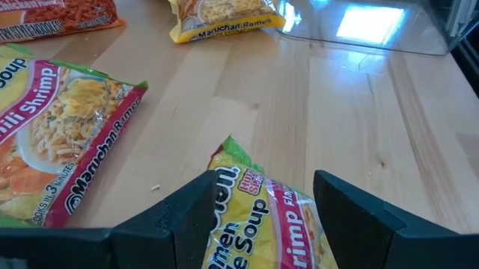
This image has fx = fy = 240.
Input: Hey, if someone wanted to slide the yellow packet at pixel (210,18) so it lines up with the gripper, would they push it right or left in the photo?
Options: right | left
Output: right
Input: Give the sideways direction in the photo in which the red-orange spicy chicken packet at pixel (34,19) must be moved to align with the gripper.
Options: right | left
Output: right
